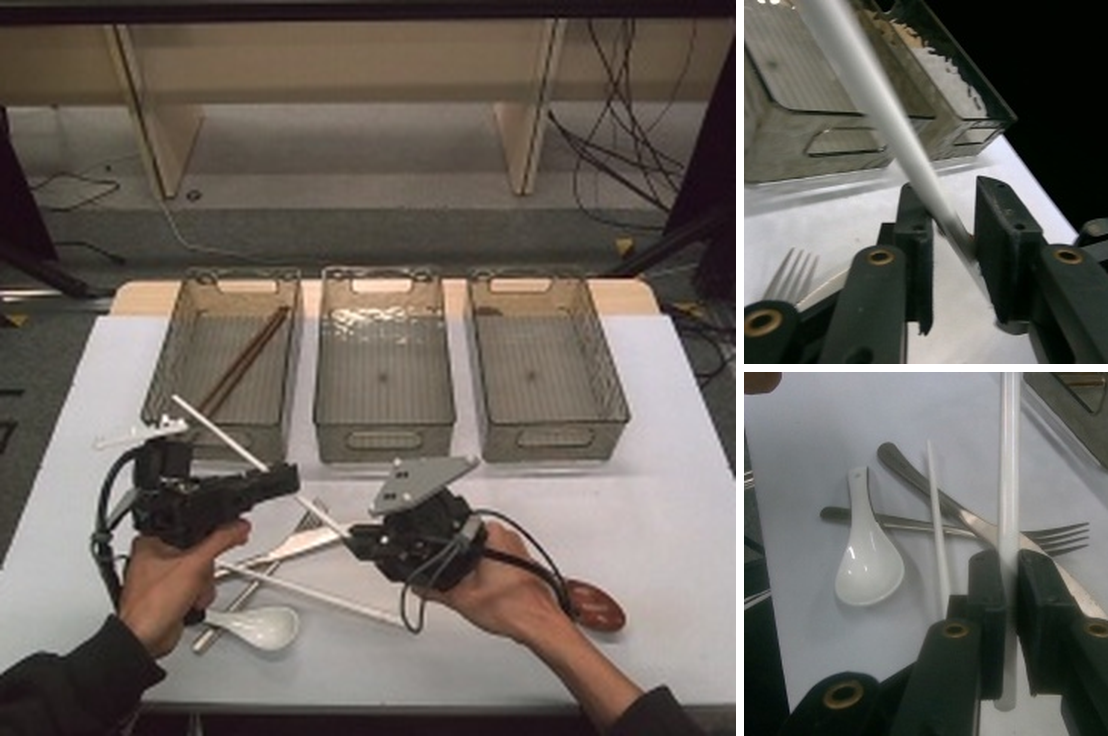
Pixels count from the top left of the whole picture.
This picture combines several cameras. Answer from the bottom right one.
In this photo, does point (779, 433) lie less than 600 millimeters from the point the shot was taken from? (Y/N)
Y
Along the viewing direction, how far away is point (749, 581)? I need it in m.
0.373 meters
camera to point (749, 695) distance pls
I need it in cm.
25.3 centimeters
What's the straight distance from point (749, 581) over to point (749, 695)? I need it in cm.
15.1 centimeters
